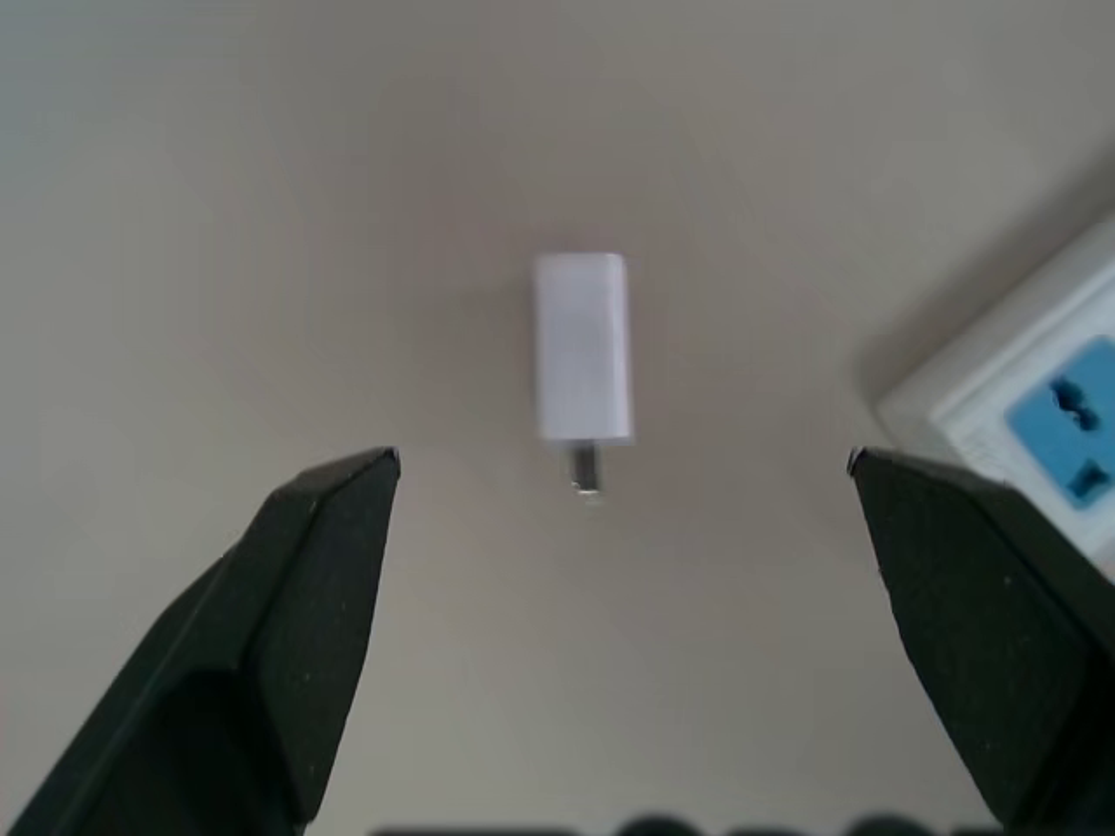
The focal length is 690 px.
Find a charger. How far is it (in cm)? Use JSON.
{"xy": [582, 347], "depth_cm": 17.8}
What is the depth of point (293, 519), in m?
0.073
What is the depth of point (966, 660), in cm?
7.5
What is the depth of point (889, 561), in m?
0.093
